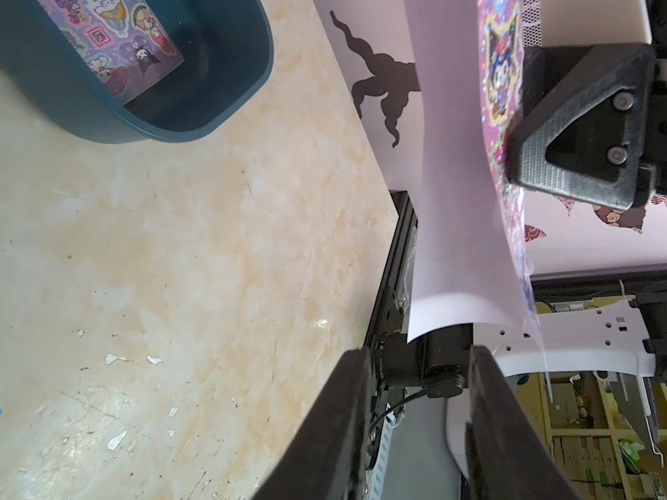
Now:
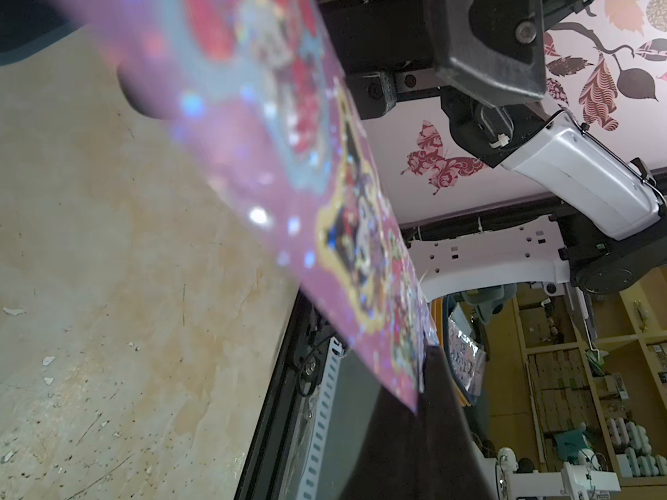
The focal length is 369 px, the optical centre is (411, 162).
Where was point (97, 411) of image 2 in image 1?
[202, 469]
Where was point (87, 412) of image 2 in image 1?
[195, 469]
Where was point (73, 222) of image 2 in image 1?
[202, 274]
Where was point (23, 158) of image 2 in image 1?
[175, 213]
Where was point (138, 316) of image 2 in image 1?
[240, 371]
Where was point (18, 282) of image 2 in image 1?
[160, 331]
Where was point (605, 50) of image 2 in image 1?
out of view
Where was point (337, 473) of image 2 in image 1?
out of view
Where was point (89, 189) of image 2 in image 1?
[216, 242]
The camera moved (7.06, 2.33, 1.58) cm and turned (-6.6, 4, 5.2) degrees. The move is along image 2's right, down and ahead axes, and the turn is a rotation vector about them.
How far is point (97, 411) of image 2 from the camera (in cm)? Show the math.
Same point in image 1: (202, 469)
Lens distortion: small, but non-square pixels can throw off triangulation
Depth by eye ≈ 25.6 cm
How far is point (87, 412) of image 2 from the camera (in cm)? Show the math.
Same point in image 1: (195, 469)
Lens distortion: small, but non-square pixels can throw off triangulation
Depth by eye ≈ 25.0 cm
